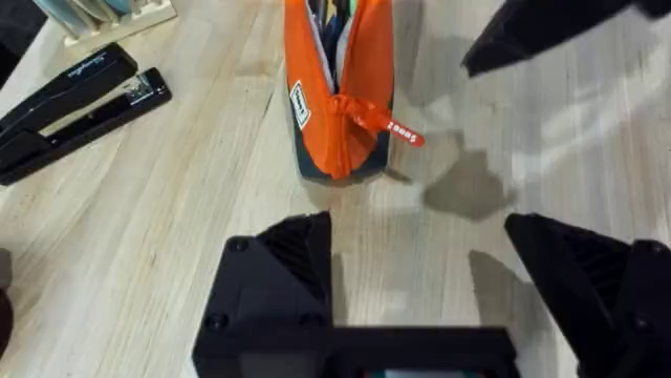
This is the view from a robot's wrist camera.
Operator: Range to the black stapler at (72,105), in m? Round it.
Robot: 0.35 meters.
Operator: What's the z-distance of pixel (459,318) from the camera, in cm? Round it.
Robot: Looks like 28 centimeters.
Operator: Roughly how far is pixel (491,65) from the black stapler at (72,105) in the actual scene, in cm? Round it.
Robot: 36 centimeters
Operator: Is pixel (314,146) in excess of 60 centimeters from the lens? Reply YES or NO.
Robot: NO
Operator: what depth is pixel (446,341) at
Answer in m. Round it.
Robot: Pixel (446,341) sits about 0.10 meters away.
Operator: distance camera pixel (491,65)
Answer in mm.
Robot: 152 millimeters from the camera.
